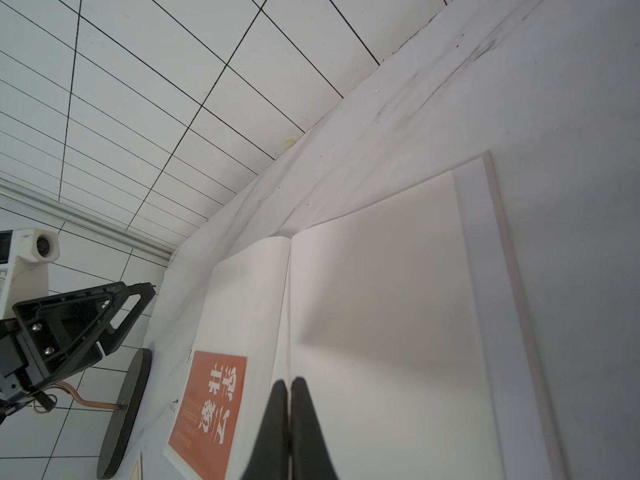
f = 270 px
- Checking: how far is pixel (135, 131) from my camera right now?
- 43.2 cm
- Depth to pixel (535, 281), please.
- 14.7 cm
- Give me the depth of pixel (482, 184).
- 18.5 cm
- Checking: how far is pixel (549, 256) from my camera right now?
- 14.7 cm
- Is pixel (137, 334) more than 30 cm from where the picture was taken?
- yes
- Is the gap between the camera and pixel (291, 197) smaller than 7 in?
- no
